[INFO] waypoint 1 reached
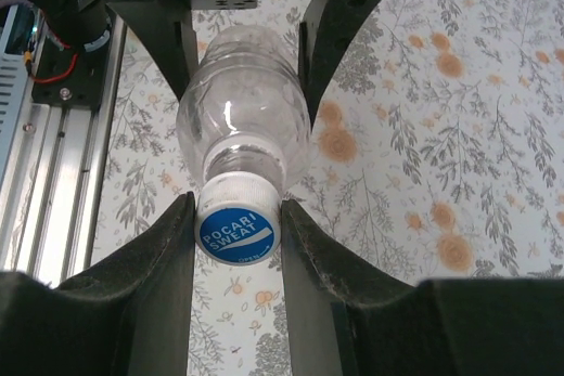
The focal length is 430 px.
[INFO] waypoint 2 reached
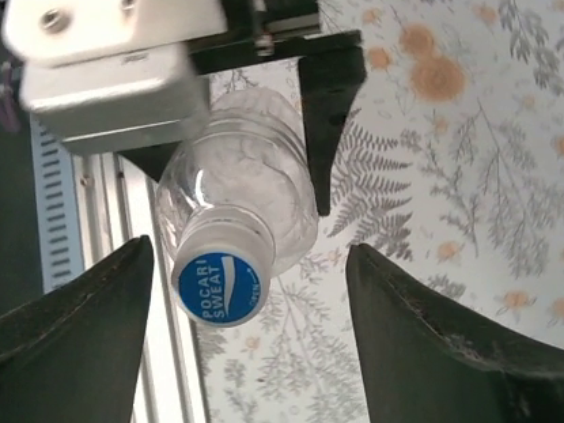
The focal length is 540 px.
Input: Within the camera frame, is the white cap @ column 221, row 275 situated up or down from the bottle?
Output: Down.
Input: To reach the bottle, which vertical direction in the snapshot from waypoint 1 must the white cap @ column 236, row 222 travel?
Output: Up.
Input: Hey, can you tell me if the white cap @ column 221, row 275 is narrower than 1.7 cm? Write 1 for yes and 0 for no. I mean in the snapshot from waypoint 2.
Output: 0
